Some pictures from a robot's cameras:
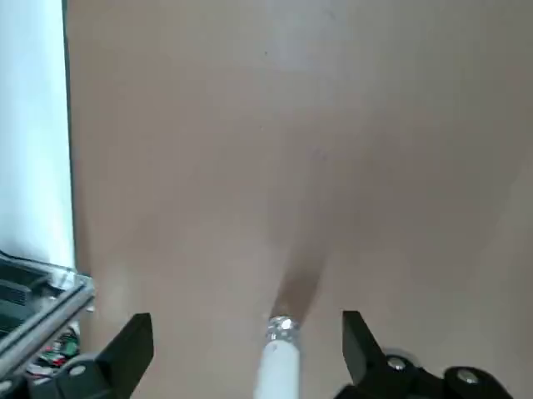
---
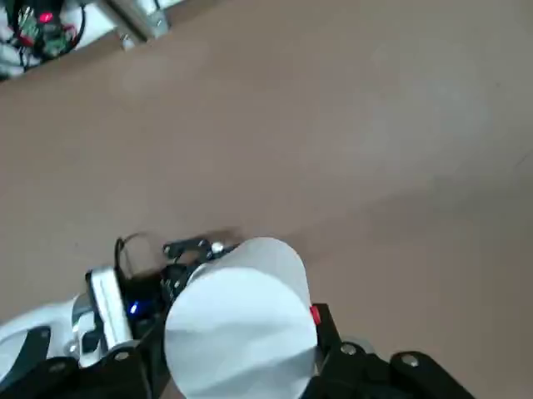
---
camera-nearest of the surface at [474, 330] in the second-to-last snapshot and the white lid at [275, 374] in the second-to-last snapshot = The white lid at [275, 374] in the second-to-last snapshot.
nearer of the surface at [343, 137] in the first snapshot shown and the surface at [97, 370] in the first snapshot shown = The surface at [97, 370] in the first snapshot shown.
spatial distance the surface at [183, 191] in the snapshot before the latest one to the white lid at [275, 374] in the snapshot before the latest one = 12.3 in.
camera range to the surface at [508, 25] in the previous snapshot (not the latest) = 16.2 in.
